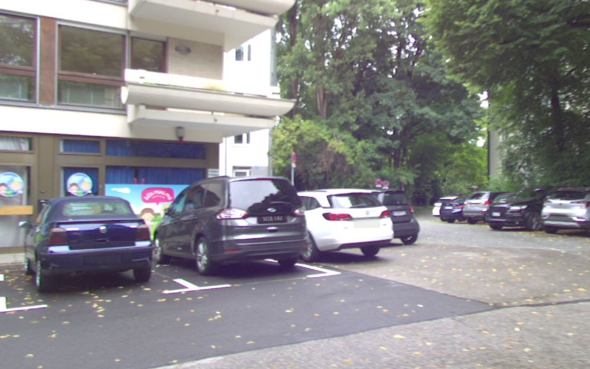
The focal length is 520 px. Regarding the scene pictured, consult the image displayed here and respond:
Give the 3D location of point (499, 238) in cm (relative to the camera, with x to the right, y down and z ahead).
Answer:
(641, 163, 1585)

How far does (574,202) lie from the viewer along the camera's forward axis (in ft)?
51.7

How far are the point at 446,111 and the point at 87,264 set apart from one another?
37.3 meters

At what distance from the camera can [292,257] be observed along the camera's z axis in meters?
9.29

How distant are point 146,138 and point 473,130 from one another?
109 ft

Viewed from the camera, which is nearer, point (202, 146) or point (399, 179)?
point (202, 146)

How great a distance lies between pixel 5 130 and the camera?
41.1 feet

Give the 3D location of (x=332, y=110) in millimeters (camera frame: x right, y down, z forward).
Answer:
(3018, -5726, 41146)

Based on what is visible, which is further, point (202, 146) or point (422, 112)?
point (422, 112)

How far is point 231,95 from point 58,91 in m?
4.23

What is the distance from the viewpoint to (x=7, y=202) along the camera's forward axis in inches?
505

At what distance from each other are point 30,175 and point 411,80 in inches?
1646

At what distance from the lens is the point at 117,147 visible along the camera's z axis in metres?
13.9

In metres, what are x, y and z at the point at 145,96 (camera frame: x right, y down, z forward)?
(-3.45, -1.98, 12.35)

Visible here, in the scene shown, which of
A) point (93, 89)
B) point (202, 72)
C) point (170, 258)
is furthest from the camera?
point (202, 72)

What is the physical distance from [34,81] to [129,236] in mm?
9749

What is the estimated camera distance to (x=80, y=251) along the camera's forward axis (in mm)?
7726

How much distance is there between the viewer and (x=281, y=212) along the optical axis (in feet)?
29.4

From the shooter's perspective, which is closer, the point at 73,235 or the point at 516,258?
the point at 73,235

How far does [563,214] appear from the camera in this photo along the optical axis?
15.9 m

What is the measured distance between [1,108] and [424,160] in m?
41.6

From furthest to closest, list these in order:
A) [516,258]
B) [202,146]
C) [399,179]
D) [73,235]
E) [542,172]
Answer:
[399,179] > [542,172] > [202,146] > [516,258] > [73,235]

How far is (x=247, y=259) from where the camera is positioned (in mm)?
8836
